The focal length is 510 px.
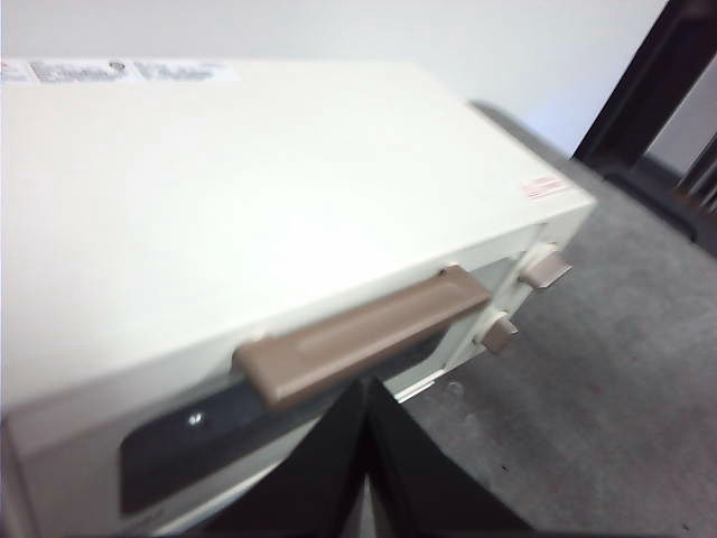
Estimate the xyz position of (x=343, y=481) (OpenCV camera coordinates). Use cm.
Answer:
(-0.4, 3.6, 8.8)

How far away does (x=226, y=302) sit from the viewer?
0.197 metres

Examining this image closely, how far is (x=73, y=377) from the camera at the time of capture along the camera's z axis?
0.160 metres

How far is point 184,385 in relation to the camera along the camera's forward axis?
0.200 meters

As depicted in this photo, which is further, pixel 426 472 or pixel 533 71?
pixel 533 71

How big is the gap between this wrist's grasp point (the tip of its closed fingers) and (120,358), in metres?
0.094

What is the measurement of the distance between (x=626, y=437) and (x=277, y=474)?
506 millimetres

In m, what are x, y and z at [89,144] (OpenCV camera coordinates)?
(-0.131, -0.059, 0.242)

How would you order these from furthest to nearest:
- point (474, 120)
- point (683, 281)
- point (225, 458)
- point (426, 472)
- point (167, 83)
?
point (683, 281) > point (474, 120) > point (167, 83) > point (225, 458) > point (426, 472)

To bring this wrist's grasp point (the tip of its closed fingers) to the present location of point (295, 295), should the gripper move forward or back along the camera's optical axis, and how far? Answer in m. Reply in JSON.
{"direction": "forward", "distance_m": 0.088}

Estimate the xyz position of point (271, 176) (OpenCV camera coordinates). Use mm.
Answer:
(-50, -49, 268)

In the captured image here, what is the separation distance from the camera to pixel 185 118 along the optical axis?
284mm

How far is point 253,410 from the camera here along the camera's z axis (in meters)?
0.258

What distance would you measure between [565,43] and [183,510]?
1180 millimetres

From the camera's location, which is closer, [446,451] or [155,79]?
[155,79]

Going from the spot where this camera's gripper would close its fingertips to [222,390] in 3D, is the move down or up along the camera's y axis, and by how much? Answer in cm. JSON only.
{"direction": "down", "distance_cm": 2.3}

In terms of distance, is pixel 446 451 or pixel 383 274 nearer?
pixel 383 274

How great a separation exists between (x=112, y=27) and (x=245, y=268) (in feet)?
1.322

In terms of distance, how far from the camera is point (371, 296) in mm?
241

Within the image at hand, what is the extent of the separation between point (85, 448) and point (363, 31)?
64.2 cm

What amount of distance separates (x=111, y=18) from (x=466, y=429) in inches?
19.61

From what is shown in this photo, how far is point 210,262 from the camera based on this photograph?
209 mm

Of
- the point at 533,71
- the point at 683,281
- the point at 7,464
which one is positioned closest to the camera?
the point at 7,464

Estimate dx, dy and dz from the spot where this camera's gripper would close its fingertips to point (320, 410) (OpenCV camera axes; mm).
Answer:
(-30, 61, 203)

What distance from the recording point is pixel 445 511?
2.69 inches

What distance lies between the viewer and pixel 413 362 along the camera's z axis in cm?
38.0

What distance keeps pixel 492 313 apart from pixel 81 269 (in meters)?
0.301
